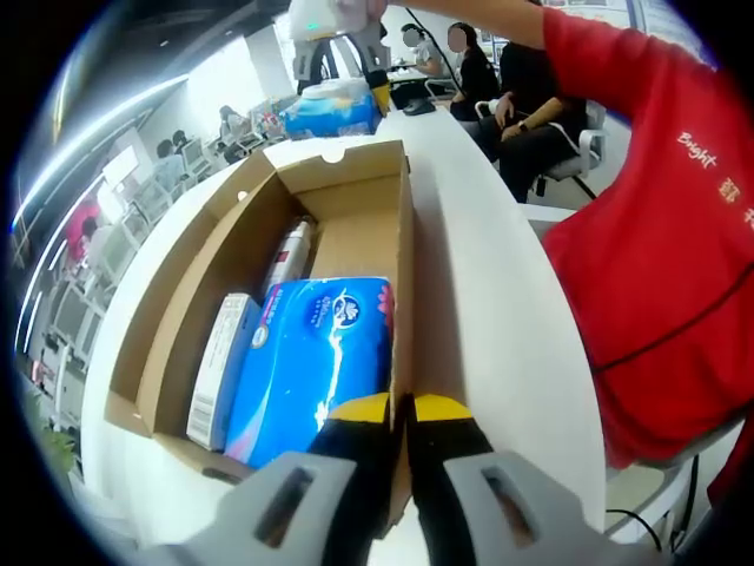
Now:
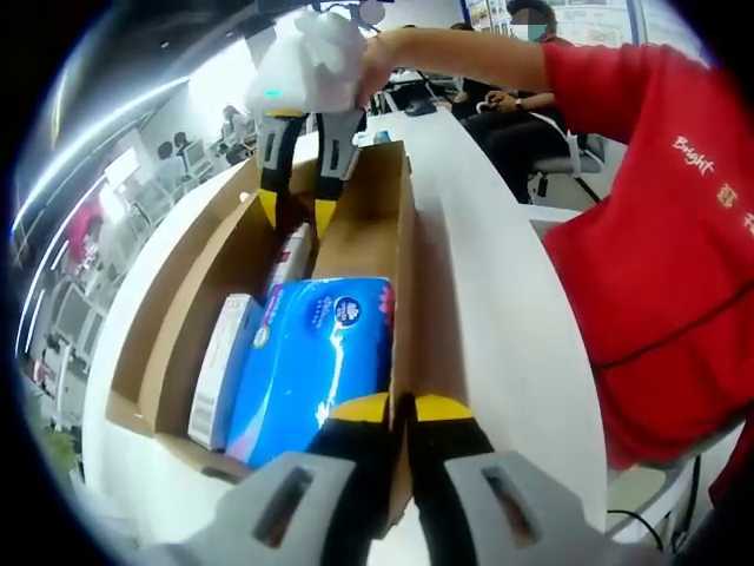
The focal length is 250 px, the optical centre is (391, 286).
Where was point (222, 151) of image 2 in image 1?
[220, 150]
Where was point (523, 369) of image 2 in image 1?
[522, 369]
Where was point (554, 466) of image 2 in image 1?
[553, 466]
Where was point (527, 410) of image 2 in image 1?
[526, 410]
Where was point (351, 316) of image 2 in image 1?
[350, 316]
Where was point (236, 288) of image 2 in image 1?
[234, 287]
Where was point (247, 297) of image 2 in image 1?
[246, 297]
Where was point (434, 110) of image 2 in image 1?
[432, 109]
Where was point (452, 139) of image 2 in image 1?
[451, 138]
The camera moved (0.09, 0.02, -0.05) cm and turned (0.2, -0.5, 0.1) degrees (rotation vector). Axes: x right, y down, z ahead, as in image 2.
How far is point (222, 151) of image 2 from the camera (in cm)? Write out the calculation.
Match in image 1: (220, 150)
Lens distortion: too large to triangulate
Depth ≈ 262.8 cm
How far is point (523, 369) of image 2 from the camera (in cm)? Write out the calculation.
Match in image 1: (522, 369)
Lens distortion: too large to triangulate
Depth ≈ 16.2 cm
